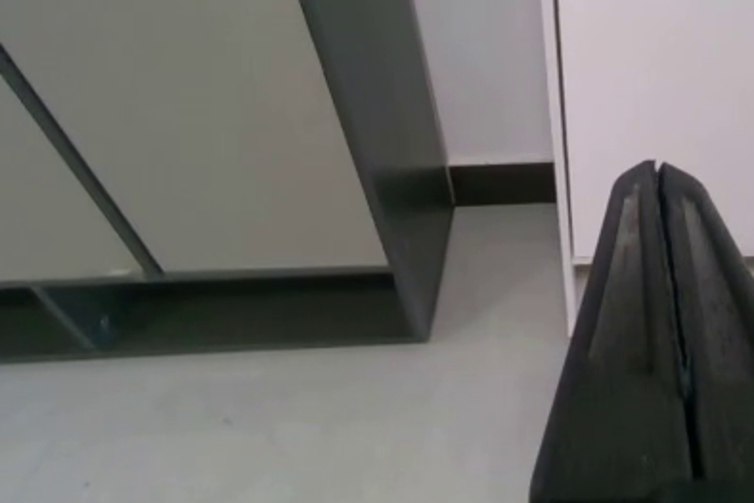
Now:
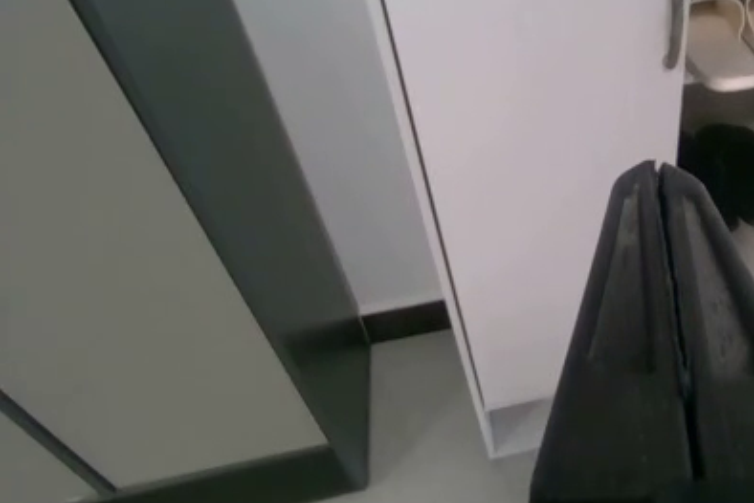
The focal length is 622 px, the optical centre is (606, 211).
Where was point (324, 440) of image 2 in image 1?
[385, 263]
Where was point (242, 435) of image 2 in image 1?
[296, 231]
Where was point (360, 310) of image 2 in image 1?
[449, 160]
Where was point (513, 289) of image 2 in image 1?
[634, 88]
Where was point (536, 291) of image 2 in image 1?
[662, 98]
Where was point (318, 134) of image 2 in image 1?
out of view
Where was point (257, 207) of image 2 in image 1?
out of view
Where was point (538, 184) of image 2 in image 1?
out of view
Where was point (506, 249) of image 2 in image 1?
[635, 19]
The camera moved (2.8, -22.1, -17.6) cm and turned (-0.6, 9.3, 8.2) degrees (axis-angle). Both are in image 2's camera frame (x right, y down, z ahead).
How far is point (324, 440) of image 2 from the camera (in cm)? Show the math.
Match in image 1: (385, 263)
Lens distortion: small
With the camera's turn undone = (385, 263) rotated by (0.6, -9.3, -8.2) degrees = (274, 301)
Disparity in y = 301 - 440 = -139 px
Pixels from centre = 301 - 211 = 90 px
Depth = (focal length * move down - pixels from centre * move ahead) / disparity = (622 * (-22.1) - 90 * (-17.6)) / (-139) = (-13746.2 - (-1584)) / (-139) = -12162.2 / (-139) = 87.5 cm
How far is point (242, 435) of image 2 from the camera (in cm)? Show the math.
Match in image 1: (296, 231)
Lens distortion: small
With the camera's turn undone = (296, 231) rotated by (0.6, -9.3, -8.2) degrees = (165, 282)
Disparity in y = 282 - 435 = -153 px
Pixels from centre = 282 - 211 = 71 px
Depth = (focal length * move down - pixels from centre * move ahead) / disparity = (622 * (-22.1) - 71 * (-17.6)) / (-153) = (-13746.2 - (-1249.6)) / (-153) = -12496.6 / (-153) = 81.7 cm
